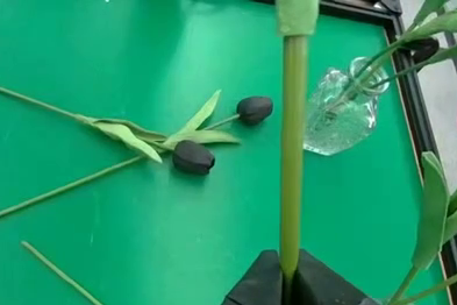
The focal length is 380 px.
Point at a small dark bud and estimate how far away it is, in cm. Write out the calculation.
Position in the image: (193, 161)
Edges: (174, 151), (212, 164)
Apparent size = √((212 - 174)² + (164 - 151)²) = 40 px
Actual size ≈ 4.5 cm
Distance from the camera = focal length × actual size / apparent size = 380 × 4.5 / 40 = 42.8 cm
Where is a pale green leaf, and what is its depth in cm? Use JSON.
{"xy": [434, 205], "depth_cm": 22.1}
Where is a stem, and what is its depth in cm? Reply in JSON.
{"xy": [49, 263], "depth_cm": 36.5}
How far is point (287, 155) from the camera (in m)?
0.088
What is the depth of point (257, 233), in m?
0.434
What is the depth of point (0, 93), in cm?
41.7
